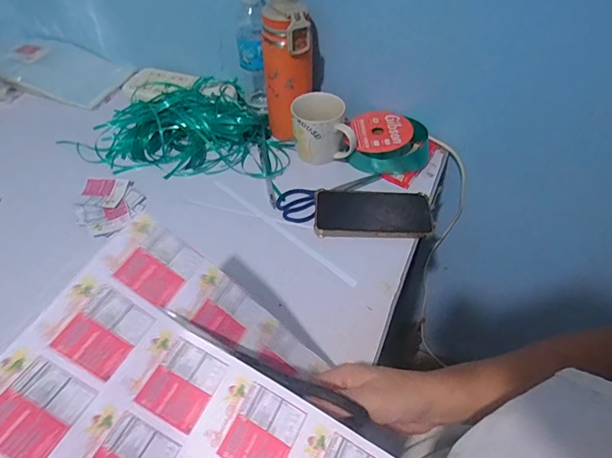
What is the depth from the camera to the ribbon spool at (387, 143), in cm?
67.7
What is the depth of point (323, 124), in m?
0.627
